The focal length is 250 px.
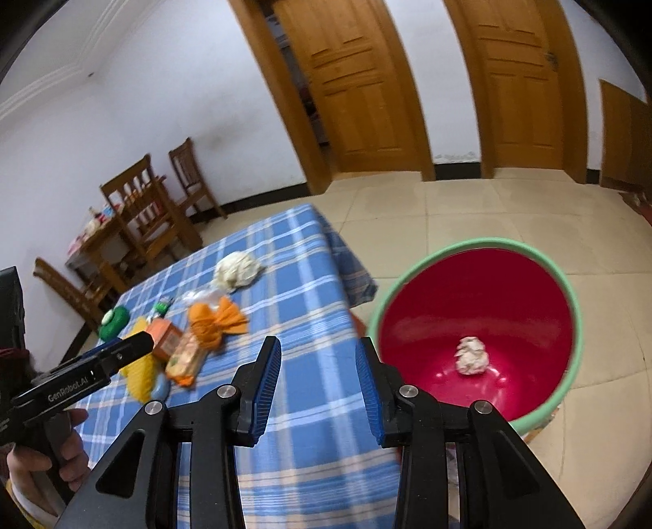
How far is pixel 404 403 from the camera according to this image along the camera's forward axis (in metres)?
0.071

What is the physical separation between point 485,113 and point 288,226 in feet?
5.252

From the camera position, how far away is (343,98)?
1.617m

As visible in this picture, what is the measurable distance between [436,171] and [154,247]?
1.930 meters

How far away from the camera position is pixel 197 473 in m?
0.042

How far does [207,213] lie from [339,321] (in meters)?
2.642

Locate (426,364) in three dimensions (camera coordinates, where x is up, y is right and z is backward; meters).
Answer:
(-0.155, 0.191, -0.407)

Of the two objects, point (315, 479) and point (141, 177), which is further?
point (141, 177)

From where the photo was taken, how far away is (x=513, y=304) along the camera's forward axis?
0.925ft

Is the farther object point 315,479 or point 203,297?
point 203,297

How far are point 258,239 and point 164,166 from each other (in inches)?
101.37

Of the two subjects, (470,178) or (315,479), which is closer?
(315,479)

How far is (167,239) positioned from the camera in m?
1.426

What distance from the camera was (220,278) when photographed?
330 millimetres

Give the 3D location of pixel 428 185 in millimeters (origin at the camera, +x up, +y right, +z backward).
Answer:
(633, 738, -1531)

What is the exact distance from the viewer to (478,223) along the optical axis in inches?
43.13

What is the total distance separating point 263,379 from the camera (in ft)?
0.281

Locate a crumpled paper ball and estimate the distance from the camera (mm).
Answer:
[471, 356], 367 mm
